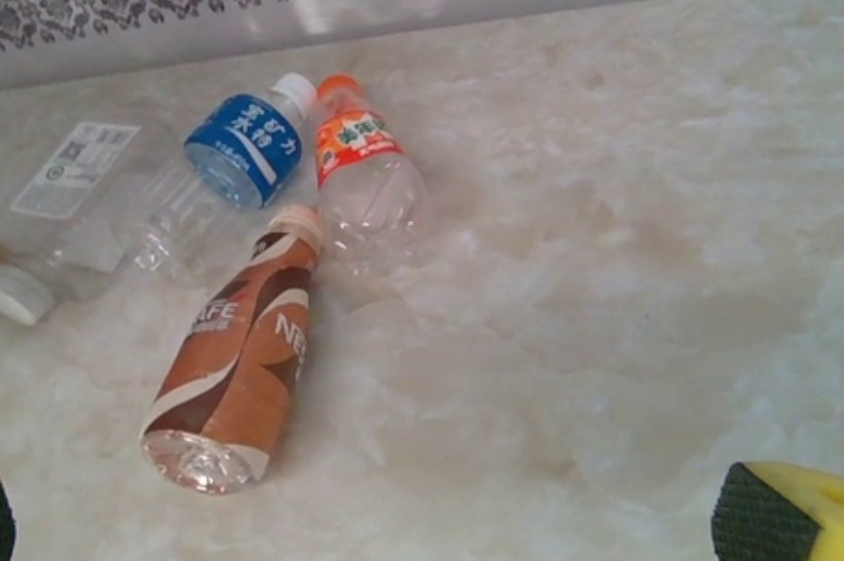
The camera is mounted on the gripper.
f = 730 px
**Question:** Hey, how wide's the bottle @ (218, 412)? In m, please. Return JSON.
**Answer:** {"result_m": 0.056}

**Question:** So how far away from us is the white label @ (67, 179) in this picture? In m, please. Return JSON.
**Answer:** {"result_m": 0.478}

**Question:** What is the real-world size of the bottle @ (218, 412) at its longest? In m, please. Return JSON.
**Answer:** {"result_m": 0.164}

